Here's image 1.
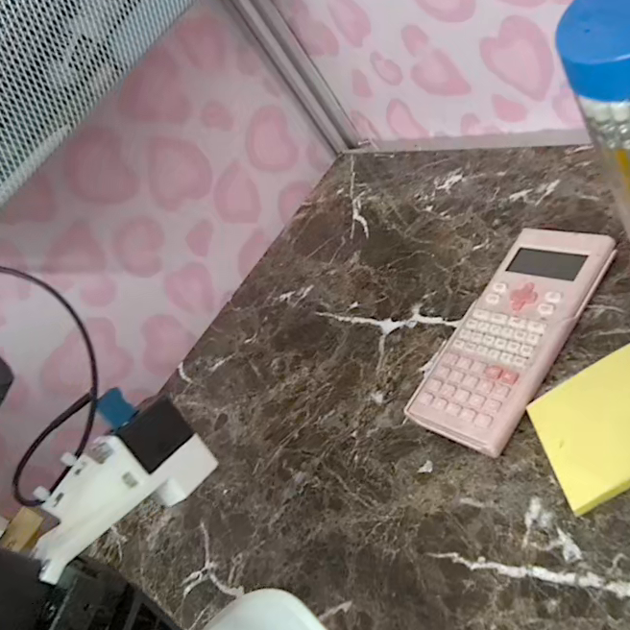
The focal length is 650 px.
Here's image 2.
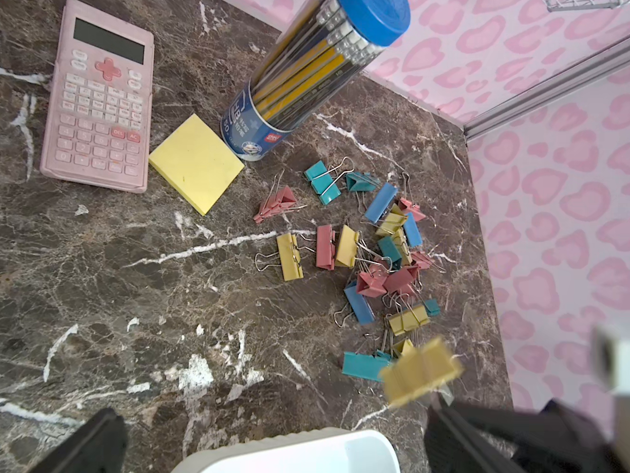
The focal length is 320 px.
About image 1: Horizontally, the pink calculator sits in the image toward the right.
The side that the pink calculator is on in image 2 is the left.
